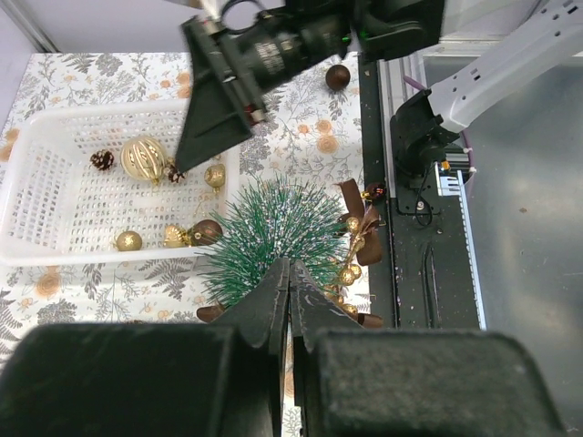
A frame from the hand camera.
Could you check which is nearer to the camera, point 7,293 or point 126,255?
point 126,255
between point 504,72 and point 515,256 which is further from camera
point 515,256
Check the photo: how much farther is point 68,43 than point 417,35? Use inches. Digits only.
18.6
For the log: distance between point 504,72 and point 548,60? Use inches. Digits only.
1.7
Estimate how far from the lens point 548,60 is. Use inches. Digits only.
15.7
